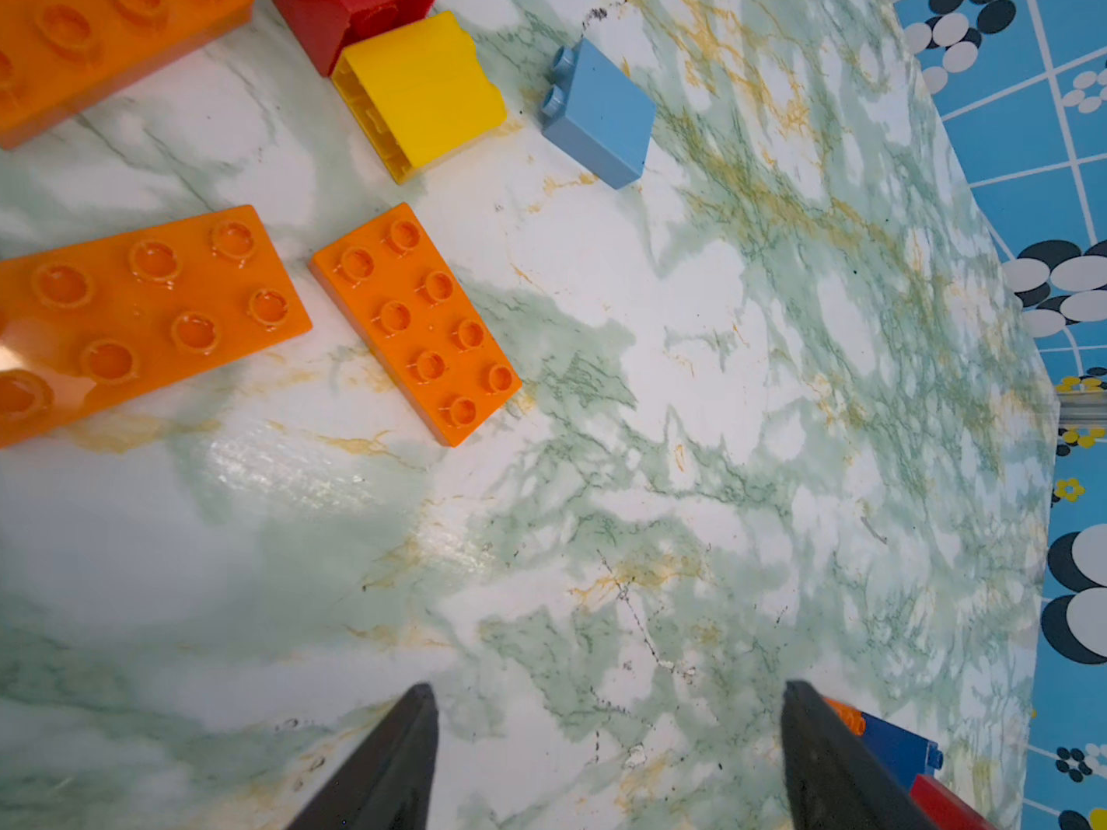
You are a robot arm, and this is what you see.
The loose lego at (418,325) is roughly 0.033 m across.
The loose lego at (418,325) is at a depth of 0.158 m.
